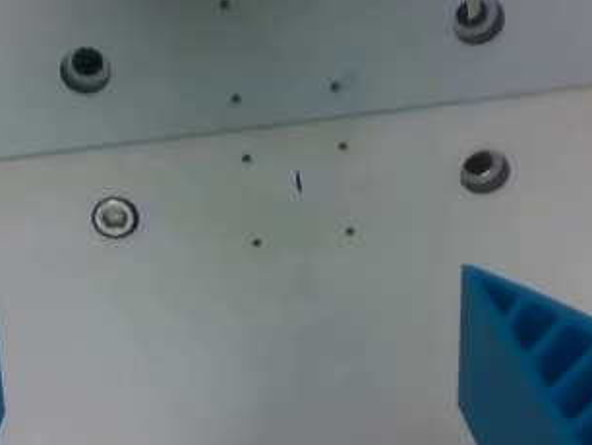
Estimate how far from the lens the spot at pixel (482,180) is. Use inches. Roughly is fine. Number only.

18

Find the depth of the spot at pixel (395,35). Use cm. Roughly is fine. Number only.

43

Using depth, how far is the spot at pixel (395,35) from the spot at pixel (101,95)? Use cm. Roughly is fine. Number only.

11

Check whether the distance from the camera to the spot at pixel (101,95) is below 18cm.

no

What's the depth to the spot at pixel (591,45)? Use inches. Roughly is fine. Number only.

17

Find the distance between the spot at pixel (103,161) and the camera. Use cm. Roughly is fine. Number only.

44

